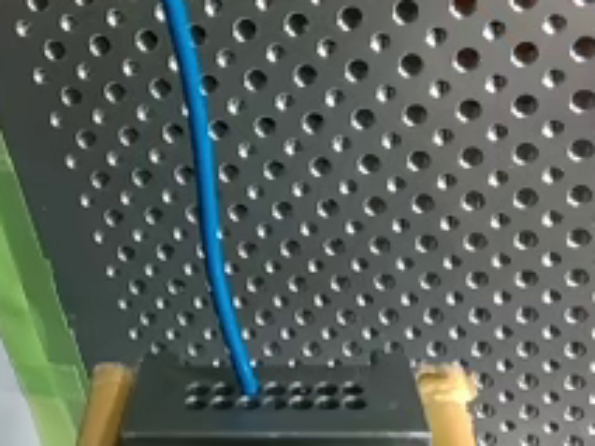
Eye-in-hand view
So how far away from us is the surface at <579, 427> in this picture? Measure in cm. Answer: 40.7 cm
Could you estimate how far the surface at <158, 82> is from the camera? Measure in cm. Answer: 34.6 cm
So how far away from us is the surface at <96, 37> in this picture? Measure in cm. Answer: 33.9 cm
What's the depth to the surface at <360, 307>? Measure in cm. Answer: 38.9 cm
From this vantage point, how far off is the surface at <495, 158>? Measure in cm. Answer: 33.6 cm
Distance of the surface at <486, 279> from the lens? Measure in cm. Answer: 36.9 cm
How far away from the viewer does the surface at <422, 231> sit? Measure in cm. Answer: 36.1 cm
